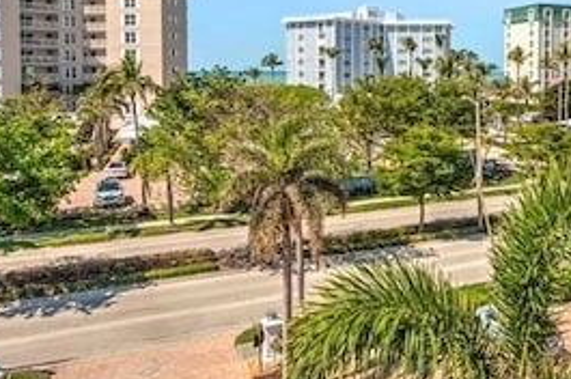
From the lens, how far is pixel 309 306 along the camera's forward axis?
7.82 meters

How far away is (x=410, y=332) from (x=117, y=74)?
4731cm

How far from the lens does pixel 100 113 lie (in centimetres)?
4964

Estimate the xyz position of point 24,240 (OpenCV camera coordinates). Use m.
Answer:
(-11.35, 2.00, 33.22)

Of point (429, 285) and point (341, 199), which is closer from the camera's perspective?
point (429, 285)

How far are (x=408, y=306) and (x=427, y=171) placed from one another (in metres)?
22.4

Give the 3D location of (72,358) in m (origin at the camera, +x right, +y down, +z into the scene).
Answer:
(-5.60, 4.48, 20.54)

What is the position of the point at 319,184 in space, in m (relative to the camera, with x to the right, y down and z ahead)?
(0.93, -0.16, 16.59)

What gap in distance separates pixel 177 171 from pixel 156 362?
1500cm

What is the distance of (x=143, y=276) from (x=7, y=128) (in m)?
7.28

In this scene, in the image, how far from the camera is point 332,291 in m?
7.52

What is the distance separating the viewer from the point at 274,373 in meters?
18.1

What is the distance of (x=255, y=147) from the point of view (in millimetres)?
16455

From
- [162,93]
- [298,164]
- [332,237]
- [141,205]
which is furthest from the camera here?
[162,93]

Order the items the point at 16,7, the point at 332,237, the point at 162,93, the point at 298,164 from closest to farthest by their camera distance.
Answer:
the point at 298,164 → the point at 332,237 → the point at 162,93 → the point at 16,7

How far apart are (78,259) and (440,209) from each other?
18.9m

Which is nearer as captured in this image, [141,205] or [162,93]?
[141,205]

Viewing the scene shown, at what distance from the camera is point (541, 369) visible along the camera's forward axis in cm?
669

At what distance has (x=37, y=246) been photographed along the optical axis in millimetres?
32216

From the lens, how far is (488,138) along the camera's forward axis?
166ft

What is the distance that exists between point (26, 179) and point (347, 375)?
61.2ft

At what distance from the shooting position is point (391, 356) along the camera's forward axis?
705 centimetres

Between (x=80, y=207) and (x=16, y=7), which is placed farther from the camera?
(x=16, y=7)
